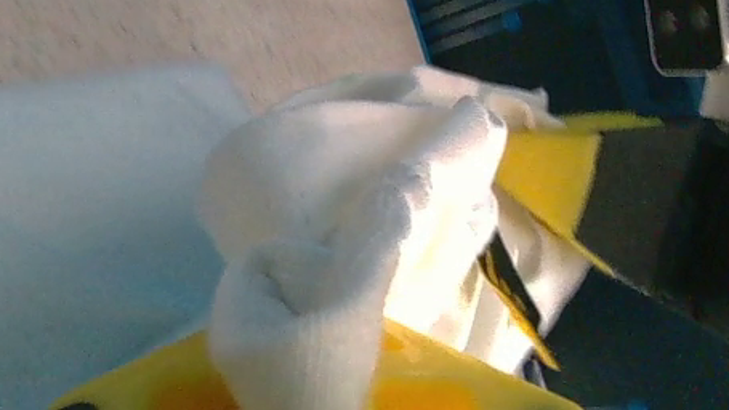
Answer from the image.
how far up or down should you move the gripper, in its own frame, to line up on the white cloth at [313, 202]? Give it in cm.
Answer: up 2.1
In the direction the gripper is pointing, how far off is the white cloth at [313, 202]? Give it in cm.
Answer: 0.7
